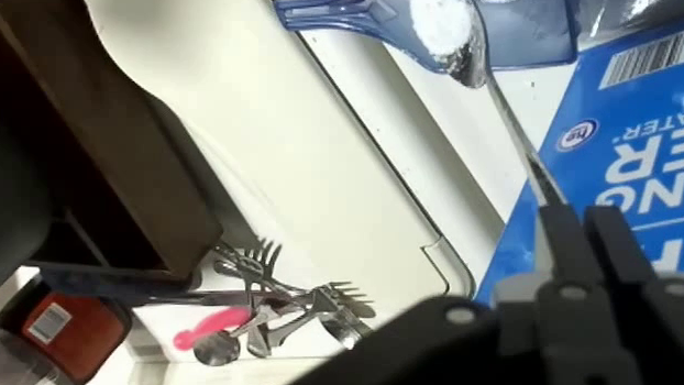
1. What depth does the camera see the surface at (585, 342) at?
10.7cm
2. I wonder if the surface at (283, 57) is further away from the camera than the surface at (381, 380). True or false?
true
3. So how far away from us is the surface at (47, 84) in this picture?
48.7cm
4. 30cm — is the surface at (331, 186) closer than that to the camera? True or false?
false
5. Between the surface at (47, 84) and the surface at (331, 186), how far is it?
17.4cm
